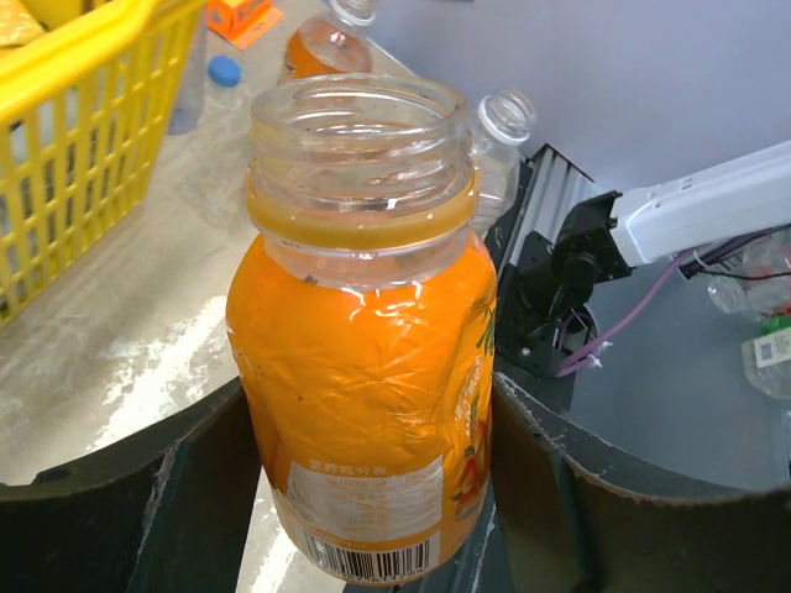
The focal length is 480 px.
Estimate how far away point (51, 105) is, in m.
0.209
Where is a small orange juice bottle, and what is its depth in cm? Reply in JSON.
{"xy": [365, 372], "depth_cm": 8.2}
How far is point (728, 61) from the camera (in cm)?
57.9
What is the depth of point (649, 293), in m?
0.669
